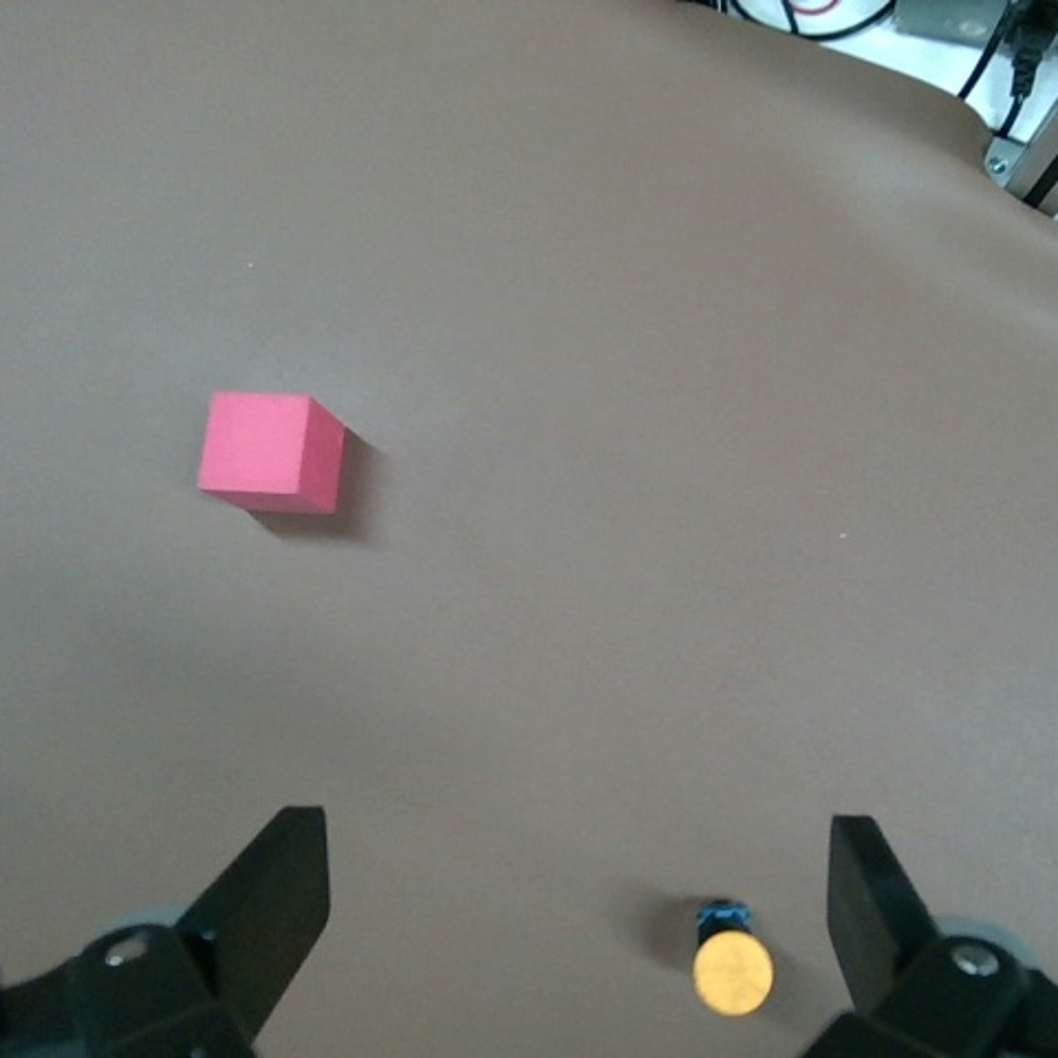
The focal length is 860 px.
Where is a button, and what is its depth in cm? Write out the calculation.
Pixel: (730, 970)
Edge pixels: (695, 958), (770, 958)
Size in the image = 770 - 695 = 75 px
Physical size ≈ 3.7 cm
Distance from the camera = focal length × physical size / size in the image = 860 × 3.7 / 75 = 42.4 cm
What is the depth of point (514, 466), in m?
0.542
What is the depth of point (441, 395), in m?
0.551
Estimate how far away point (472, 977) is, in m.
0.491
